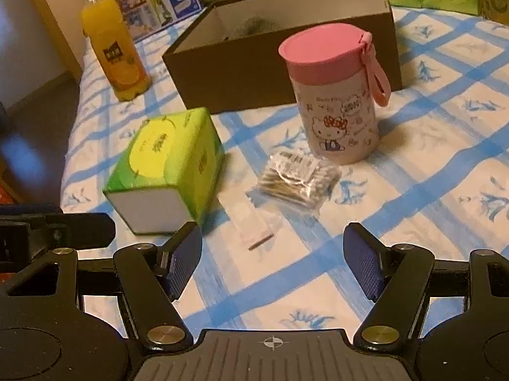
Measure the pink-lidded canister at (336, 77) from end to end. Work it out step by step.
Actual size: about 15.9 cm
Edges: (320, 25), (363, 158)
Size in the image = sqrt((363 - 320)^2 + (158 - 25)^2) = 140 px
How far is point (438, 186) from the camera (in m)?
0.34
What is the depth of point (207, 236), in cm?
38.4
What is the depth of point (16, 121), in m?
2.61
